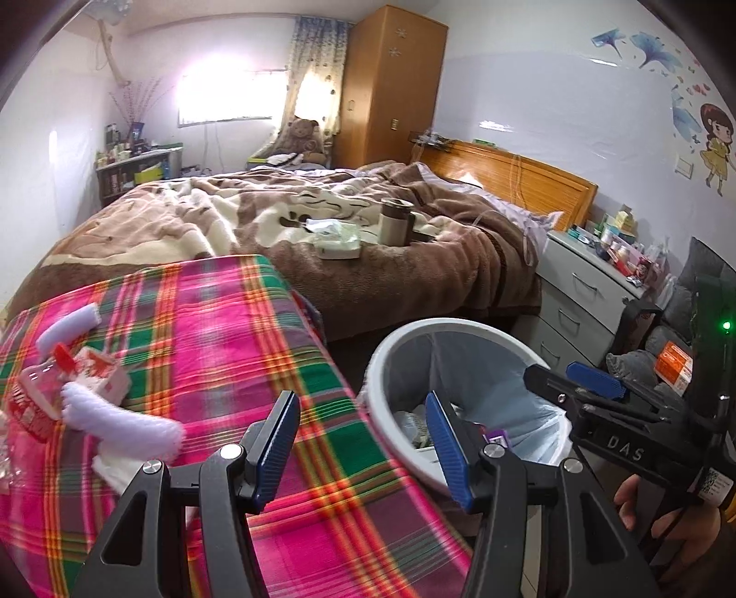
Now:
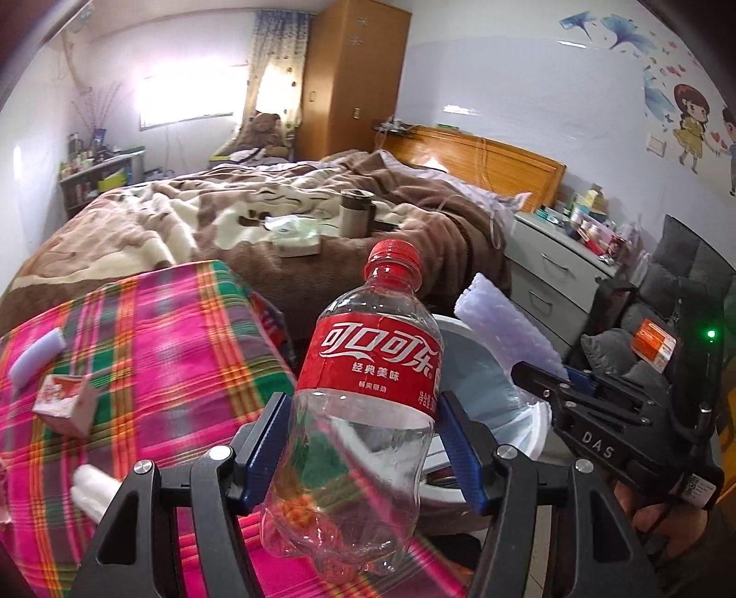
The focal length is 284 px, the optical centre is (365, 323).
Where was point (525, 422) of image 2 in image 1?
[551, 430]
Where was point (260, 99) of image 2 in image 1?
[298, 105]
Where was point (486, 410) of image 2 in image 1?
[514, 417]
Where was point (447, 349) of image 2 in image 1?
[480, 355]
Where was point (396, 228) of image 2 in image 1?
[433, 239]
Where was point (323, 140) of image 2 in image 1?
[360, 150]
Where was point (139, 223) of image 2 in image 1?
[178, 216]
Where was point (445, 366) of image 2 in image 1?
[478, 371]
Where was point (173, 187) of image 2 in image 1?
[212, 184]
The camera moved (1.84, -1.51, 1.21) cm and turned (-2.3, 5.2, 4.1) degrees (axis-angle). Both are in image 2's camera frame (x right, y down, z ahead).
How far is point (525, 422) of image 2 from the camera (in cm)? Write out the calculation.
Match in image 1: (551, 430)
Lens distortion: too large to triangulate
Depth ≈ 26.5 cm
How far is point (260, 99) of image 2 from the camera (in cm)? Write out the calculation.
Match in image 1: (298, 105)
Lens distortion: too large to triangulate
Depth ≈ 174.1 cm
